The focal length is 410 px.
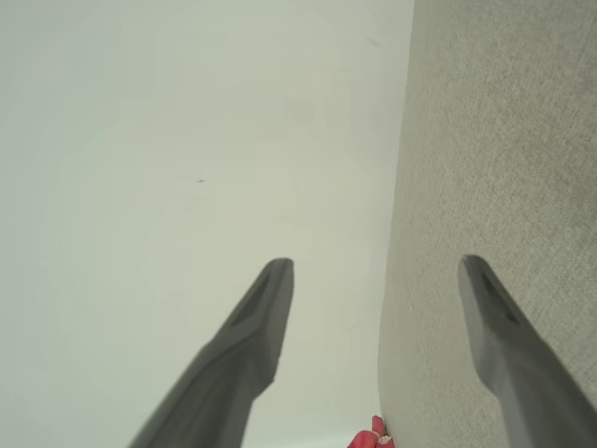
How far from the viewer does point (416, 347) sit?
36.7cm

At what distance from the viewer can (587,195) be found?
128 millimetres

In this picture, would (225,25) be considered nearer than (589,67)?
No

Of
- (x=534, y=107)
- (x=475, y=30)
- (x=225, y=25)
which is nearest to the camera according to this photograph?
(x=534, y=107)

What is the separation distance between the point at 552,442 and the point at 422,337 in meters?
0.307

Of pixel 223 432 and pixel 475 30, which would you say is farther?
pixel 475 30

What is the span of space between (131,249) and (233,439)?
69.3 centimetres

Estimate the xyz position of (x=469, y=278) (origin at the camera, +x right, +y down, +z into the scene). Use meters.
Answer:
(0.041, 0.013, 0.094)

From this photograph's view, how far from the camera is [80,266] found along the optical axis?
29.34 inches

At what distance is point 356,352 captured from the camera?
3.074 ft

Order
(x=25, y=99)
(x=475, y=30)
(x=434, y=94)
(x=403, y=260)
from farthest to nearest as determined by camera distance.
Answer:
1. (x=25, y=99)
2. (x=403, y=260)
3. (x=434, y=94)
4. (x=475, y=30)

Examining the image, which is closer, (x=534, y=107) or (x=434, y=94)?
(x=534, y=107)

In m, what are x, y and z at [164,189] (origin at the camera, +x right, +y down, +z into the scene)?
(-0.186, -0.048, 0.652)

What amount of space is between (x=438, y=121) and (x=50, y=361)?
3.016 feet

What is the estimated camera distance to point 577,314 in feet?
0.450

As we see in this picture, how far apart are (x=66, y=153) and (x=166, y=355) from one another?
1.525 ft

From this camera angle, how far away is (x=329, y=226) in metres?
0.700

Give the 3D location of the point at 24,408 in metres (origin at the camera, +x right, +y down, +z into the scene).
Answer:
(-0.594, 0.406, 0.999)

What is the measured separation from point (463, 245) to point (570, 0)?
0.456 ft

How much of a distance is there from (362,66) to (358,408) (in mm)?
916

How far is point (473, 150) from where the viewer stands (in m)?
0.212

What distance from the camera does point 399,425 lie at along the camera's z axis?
482mm

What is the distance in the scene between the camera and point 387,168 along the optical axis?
24.62 inches
